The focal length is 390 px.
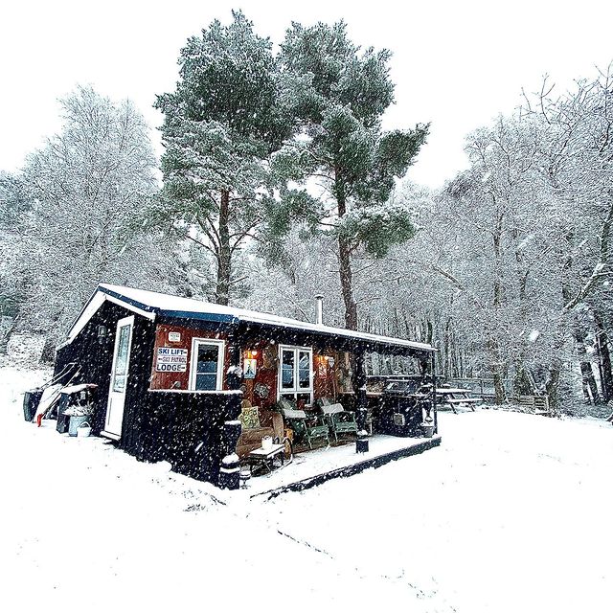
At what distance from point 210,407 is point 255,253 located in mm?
17223

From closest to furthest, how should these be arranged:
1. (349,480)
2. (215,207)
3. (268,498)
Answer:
(268,498)
(349,480)
(215,207)

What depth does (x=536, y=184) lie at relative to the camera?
18094 mm

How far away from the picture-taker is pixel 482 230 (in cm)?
1966

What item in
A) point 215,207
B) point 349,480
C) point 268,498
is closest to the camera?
point 268,498

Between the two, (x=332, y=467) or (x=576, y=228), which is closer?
(x=332, y=467)

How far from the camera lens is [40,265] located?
15477mm

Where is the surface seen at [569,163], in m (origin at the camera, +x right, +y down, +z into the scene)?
(11.64, -6.34, 17.09)

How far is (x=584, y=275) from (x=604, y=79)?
892 cm

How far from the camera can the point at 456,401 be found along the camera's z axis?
52.0 feet

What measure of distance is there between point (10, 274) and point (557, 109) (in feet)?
88.3

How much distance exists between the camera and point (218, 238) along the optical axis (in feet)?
53.9

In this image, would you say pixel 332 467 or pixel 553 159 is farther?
pixel 553 159

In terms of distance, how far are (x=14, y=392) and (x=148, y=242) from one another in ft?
25.5

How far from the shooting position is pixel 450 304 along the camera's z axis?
22.5 meters

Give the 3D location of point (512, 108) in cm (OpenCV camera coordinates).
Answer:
(1029, -986, 1923)

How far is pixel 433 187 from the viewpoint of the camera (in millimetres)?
27078

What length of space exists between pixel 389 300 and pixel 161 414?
19.2 metres

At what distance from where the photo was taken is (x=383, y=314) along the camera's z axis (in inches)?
1072

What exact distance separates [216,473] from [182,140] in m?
13.4

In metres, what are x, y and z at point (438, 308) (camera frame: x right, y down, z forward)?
(8.19, 0.15, 24.00)

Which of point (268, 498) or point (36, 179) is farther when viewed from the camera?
point (36, 179)

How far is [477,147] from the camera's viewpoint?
67.2 feet
